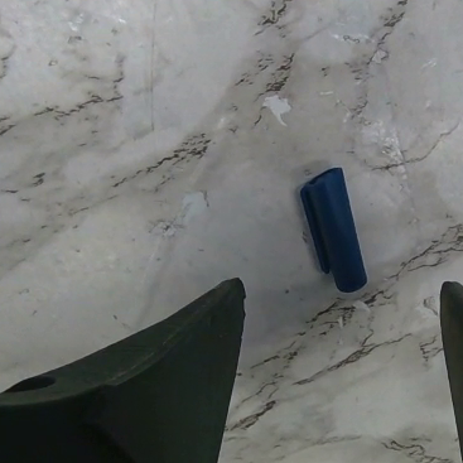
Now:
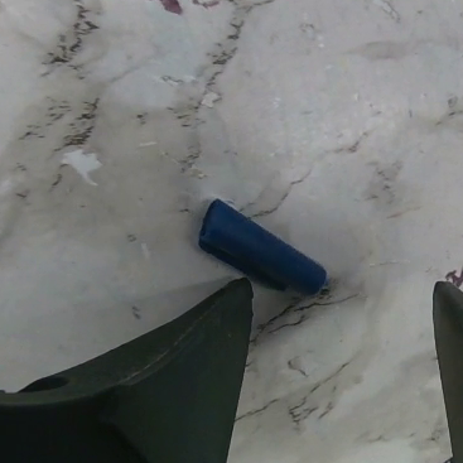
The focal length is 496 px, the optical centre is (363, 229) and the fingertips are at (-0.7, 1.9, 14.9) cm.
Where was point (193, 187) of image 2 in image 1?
[359, 132]
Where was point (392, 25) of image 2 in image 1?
out of view
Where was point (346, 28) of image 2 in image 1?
out of view
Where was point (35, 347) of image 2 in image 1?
[228, 256]
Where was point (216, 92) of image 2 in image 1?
[384, 51]
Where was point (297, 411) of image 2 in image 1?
[427, 348]
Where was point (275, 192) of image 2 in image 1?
[426, 142]
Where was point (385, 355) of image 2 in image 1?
out of view
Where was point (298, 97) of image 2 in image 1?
[452, 57]
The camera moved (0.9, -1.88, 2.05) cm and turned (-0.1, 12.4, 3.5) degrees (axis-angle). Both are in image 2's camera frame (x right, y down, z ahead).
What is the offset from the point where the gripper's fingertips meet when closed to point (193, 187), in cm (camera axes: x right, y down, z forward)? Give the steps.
Match in image 1: (359, 132)
Lens distortion: small
Corrected for the turn = (359, 132) rotated by (0.1, -12.4, -3.5) degrees = (244, 132)
Parallax in y = 132 - 187 = -55 px
Pixels from centre = 132 - 229 = -97 px
Depth = (focal length · move down - pixels from centre · move ahead) / parallax = (496 · (-1.88) - (-97) · 2.05) / (-55) = (-932.48 - (-198.85)) / (-55) = -733.63 / (-55) = 13.3 cm
Right of the camera = (x - centre x) · depth / focal length = (193 - 363) · 13.3 / 496 = -4.6 cm
Down from the camera = (y - centre y) · depth / focal length = (187 - 229) · 13.3 / 496 = -1.1 cm
From the fingertips = (right, down, depth) - fingertips = (-4.6, -1.1, 13.3) - (-0.7, 1.9, 14.9) = (-3.9, -3.0, -1.6) cm
Between the fingers? no
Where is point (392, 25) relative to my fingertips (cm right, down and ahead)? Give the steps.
Match in image 1: out of view, so can't triangulate
Estimated depth ≈ 14.7 cm
Right of the camera = (x - centre x) · depth / focal length = (392 - 363) · 14.7 / 496 = 0.9 cm
Down from the camera = (y - centre y) · depth / focal length = (25 - 229) · 14.7 / 496 = -6.0 cm
From the fingertips = (right, down, depth) - fingertips = (0.9, -6.0, 14.7) - (-0.7, 1.9, 14.9) = (1.6, -7.9, -0.2) cm
Between the fingers? no
